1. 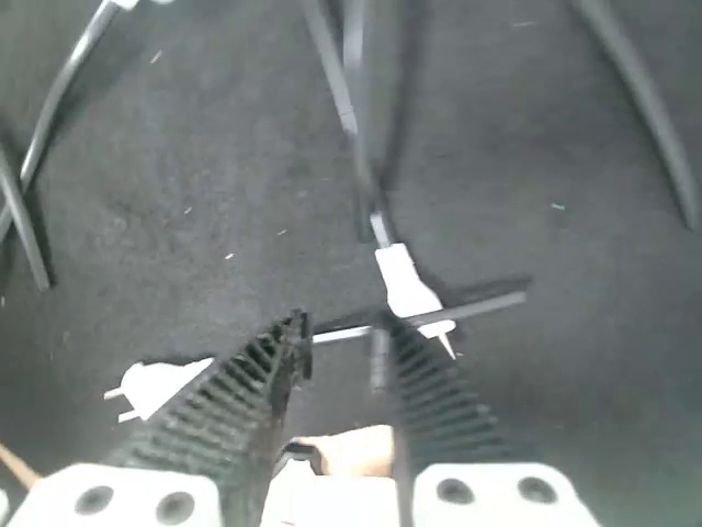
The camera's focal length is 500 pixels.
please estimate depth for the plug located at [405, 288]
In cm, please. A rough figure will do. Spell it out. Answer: Nineteen centimetres.
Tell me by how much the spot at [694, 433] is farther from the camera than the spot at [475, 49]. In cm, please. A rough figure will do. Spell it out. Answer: Five centimetres.
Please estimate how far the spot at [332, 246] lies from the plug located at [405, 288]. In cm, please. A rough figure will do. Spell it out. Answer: Three centimetres.
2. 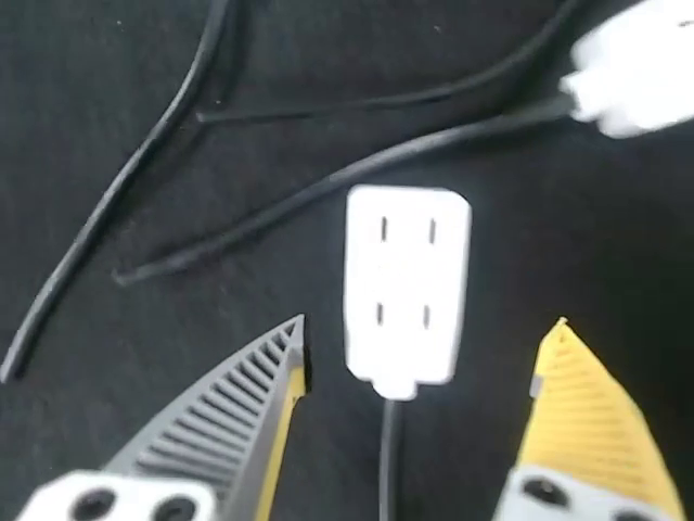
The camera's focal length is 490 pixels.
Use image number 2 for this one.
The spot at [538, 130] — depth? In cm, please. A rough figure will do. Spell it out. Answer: Fourteen centimetres.
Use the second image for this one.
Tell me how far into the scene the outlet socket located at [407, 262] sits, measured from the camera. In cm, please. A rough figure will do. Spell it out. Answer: Twelve centimetres.
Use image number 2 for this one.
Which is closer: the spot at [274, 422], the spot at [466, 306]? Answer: The spot at [274, 422].
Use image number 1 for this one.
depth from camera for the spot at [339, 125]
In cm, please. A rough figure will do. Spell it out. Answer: Seventeen centimetres.
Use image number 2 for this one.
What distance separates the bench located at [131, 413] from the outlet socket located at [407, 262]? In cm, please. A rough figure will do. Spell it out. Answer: Nine centimetres.
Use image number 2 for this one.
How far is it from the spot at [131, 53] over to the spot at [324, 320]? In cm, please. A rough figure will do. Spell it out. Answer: Nine centimetres.
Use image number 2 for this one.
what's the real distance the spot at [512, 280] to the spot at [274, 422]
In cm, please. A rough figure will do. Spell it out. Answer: Eight centimetres.
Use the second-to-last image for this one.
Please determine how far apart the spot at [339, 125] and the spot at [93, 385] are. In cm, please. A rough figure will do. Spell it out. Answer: Sixteen centimetres.
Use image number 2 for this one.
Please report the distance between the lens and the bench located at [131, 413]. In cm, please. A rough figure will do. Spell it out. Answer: Fifteen centimetres.
